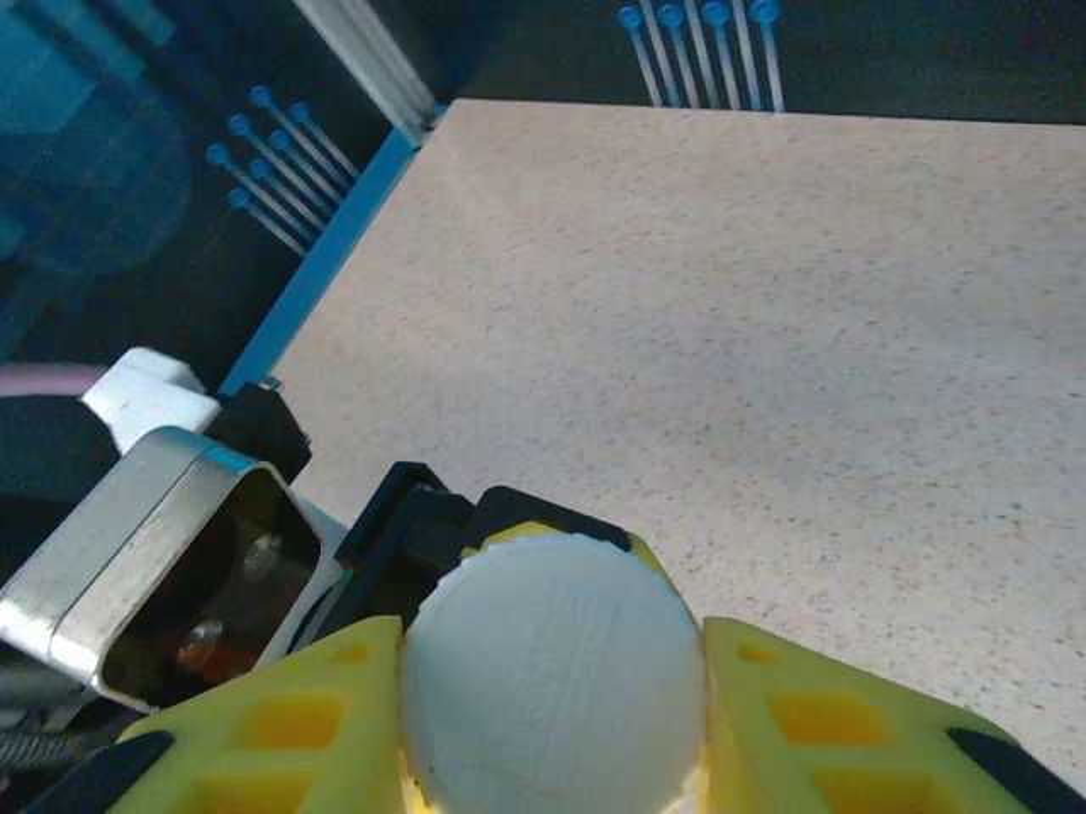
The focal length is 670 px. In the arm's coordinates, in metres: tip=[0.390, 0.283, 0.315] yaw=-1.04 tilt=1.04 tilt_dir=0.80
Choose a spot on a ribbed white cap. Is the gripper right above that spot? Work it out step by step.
Ribbed white cap: pixel (552, 670)
Spot straight below the gripper: (555, 660)
Offset right in the picture ≈ 0.004 m
Offset up in the picture ≈ -0.003 m
Picture right, in the arm's axes = (cos(yaw), sin(yaw)) = (cos(-1.04), sin(-1.04)) = (0.506, -0.862)
Picture up, in the arm's axes = (-sin(yaw), cos(yaw)) = (0.862, 0.506)
Move = offset right × picture right + offset up × picture up = 0.004 × (0.506, -0.862) + (-0.003) × (0.862, 0.506) = (-0.001, -0.005) m
Target = tip + move = (0.390, 0.283) + (-0.001, -0.005) = (0.389, 0.278) m
Distance to move = √((-0.001)² + (-0.005)²) = 0.005 m
Lined up (within 0.02 m)? 0.005 < 0.02, so yes
